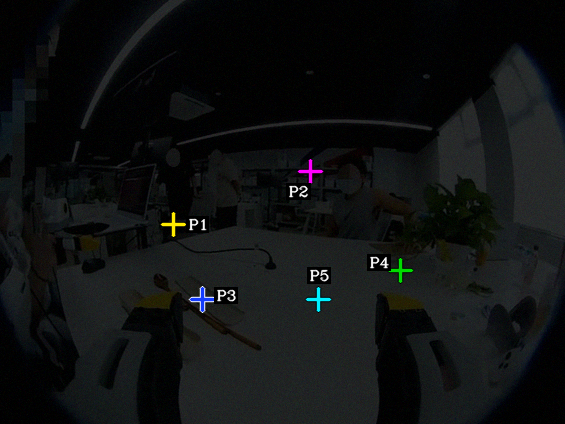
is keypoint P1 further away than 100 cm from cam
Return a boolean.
true
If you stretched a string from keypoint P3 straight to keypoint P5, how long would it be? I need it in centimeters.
27
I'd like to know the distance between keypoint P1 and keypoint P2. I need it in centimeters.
380
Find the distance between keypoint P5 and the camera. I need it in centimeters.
40
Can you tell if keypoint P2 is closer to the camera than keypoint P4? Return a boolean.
false
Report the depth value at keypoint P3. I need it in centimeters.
36
